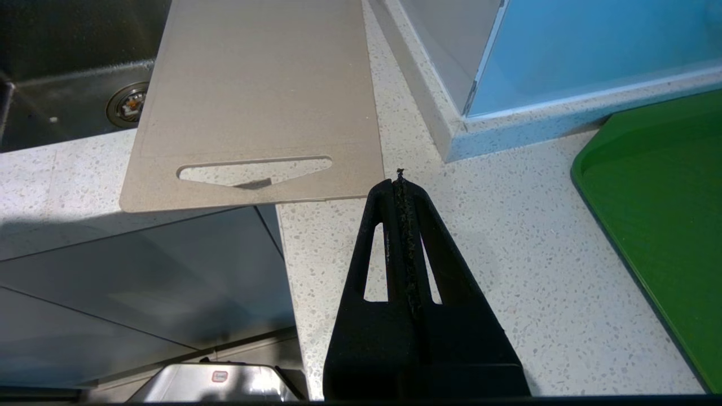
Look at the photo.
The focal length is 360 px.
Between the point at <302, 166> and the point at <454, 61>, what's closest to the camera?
The point at <454, 61>
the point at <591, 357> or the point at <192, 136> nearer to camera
The point at <591, 357>
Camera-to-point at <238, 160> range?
About 36.4 centimeters
